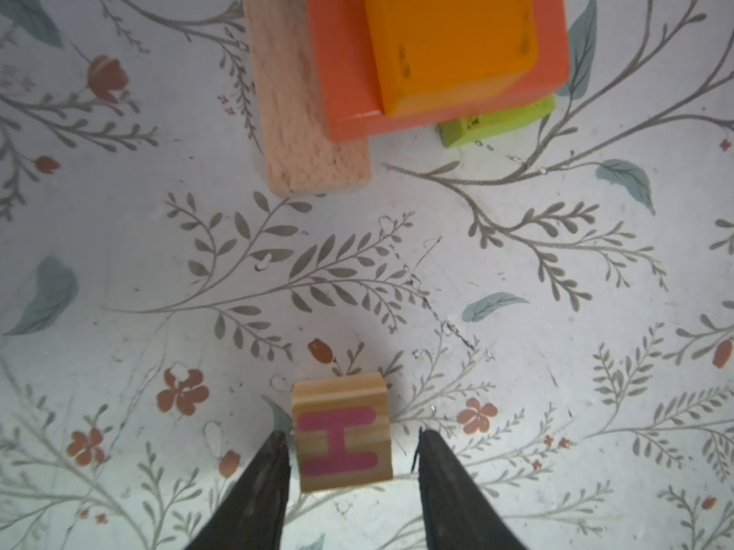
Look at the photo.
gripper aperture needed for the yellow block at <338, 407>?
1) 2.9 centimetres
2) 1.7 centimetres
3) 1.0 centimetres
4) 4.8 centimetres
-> 1) 2.9 centimetres
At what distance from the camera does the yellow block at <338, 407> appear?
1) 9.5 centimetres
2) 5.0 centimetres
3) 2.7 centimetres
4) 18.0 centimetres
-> 1) 9.5 centimetres
